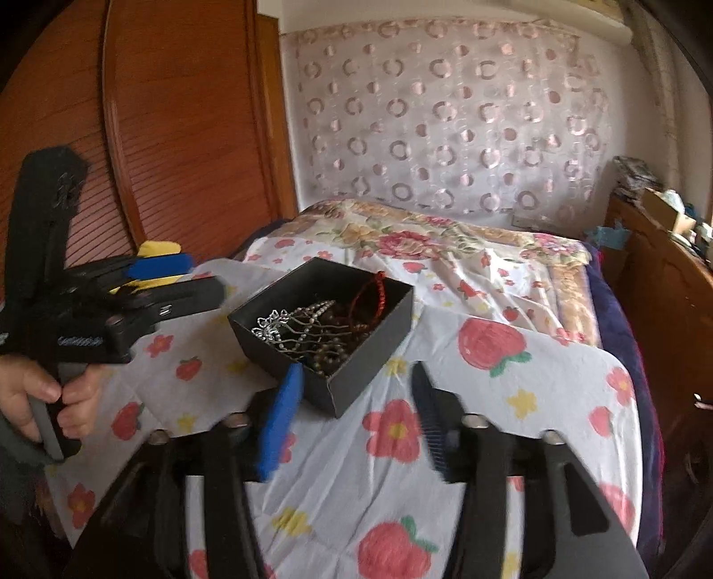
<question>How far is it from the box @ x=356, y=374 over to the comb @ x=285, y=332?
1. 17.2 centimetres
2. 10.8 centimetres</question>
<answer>2. 10.8 centimetres</answer>
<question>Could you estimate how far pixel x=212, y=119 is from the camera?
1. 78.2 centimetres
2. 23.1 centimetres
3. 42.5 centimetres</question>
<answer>1. 78.2 centimetres</answer>
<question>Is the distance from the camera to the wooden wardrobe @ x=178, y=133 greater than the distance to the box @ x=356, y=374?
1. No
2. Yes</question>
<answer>2. Yes</answer>
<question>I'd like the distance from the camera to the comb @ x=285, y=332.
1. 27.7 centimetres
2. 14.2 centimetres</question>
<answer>1. 27.7 centimetres</answer>
